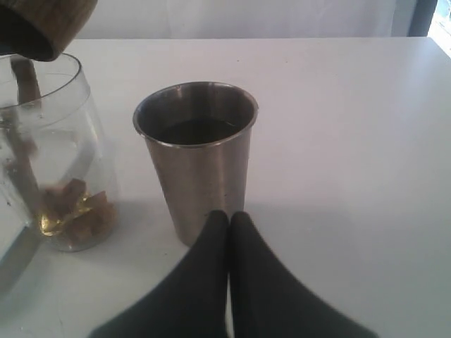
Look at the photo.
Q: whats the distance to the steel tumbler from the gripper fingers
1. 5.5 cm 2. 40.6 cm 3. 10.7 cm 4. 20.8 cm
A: 3. 10.7 cm
